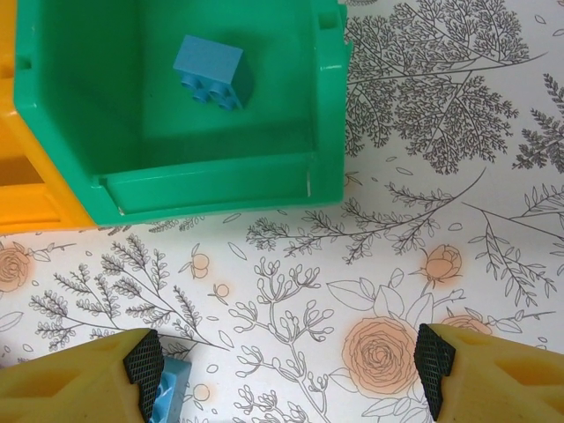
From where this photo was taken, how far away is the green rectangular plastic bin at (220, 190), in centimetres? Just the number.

15.7

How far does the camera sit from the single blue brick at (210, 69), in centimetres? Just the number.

16.7

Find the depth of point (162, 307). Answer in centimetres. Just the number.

19.1

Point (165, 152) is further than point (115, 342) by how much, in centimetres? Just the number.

11.6

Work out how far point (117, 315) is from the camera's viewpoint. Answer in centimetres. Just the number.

19.4

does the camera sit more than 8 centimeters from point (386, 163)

yep

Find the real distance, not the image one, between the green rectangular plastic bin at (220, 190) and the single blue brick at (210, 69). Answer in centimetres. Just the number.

6.1

